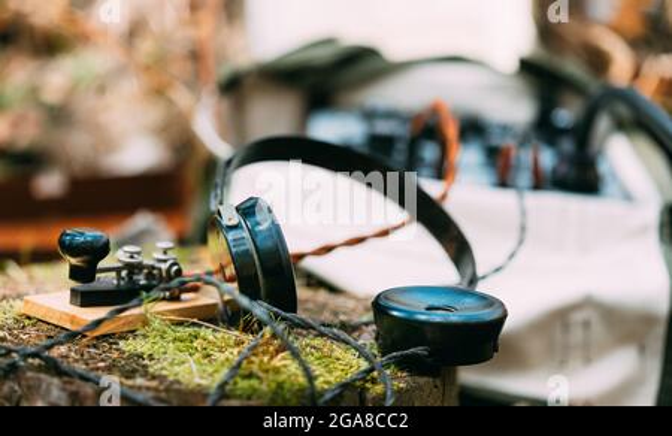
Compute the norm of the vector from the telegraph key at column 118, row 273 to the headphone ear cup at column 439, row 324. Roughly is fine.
They're about 7 inches apart.
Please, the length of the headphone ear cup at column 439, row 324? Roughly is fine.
I'd say 2 inches.
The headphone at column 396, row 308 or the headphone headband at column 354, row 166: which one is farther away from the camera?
The headphone headband is the more distant one.
